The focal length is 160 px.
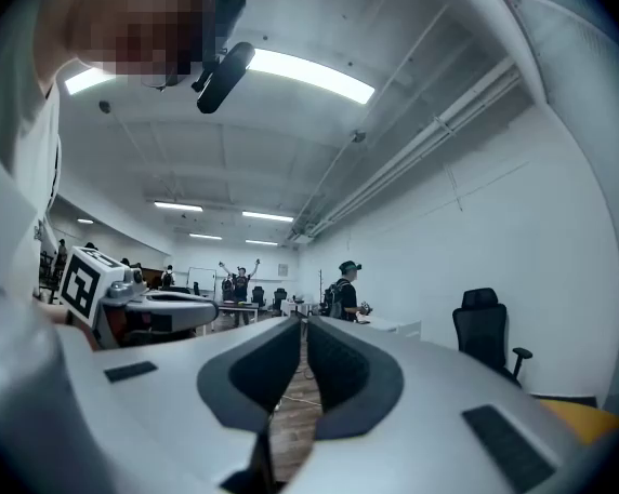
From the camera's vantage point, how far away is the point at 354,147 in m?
2.618

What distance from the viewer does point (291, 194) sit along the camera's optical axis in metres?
4.261

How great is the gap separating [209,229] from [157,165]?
308.5 centimetres

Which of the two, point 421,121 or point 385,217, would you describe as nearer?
point 421,121

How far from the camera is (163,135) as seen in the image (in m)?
2.156

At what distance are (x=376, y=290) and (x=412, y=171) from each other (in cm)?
211.8

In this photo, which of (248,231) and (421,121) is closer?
(421,121)

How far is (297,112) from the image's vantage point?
6.778 feet

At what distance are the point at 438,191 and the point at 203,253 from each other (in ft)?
22.560

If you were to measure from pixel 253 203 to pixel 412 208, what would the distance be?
162.53 inches

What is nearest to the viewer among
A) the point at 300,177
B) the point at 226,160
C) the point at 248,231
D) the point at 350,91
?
the point at 350,91

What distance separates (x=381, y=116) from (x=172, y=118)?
11.146ft

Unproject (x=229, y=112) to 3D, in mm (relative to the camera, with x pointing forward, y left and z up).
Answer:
(1933, 1246, 2100)

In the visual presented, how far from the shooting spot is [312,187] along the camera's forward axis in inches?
156.18

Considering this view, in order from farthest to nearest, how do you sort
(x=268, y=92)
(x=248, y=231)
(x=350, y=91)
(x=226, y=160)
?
(x=248, y=231), (x=226, y=160), (x=268, y=92), (x=350, y=91)

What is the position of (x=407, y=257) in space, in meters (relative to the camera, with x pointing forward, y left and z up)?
(2.260, -1.466, -0.176)

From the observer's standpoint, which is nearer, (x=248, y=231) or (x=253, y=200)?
(x=253, y=200)

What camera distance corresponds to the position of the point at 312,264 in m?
6.028

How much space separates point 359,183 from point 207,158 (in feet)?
11.146

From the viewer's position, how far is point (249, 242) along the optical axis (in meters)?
5.911

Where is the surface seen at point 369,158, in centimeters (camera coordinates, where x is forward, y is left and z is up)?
(285.3, -119.4, 172.8)

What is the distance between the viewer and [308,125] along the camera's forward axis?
7.523 ft

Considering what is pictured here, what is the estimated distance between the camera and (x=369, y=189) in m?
2.506
